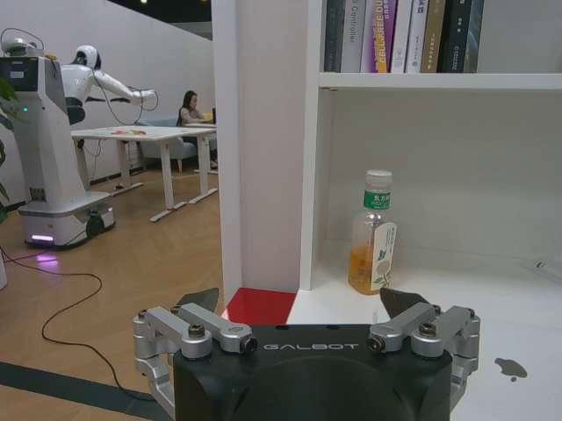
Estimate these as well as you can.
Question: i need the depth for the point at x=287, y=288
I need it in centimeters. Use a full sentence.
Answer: The camera sees the point at x=287, y=288 at a depth of 87 cm.

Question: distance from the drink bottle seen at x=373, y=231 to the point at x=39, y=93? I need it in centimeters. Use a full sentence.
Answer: A straight line from the drink bottle seen at x=373, y=231 to the point at x=39, y=93 would be 246 cm long.

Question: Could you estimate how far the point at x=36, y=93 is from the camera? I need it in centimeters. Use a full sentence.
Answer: Relative to the camera, the point at x=36, y=93 sits at a depth of 215 cm.

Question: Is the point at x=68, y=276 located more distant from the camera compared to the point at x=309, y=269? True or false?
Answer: true

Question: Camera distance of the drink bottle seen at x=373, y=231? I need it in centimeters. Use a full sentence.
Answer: The drink bottle seen at x=373, y=231 sits 54 cm from the camera.

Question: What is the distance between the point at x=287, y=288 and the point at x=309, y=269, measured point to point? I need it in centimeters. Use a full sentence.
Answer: The distance separating the point at x=287, y=288 and the point at x=309, y=269 is roughly 32 cm.

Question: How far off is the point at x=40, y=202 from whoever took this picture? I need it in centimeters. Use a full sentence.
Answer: The camera sees the point at x=40, y=202 at a depth of 238 cm.

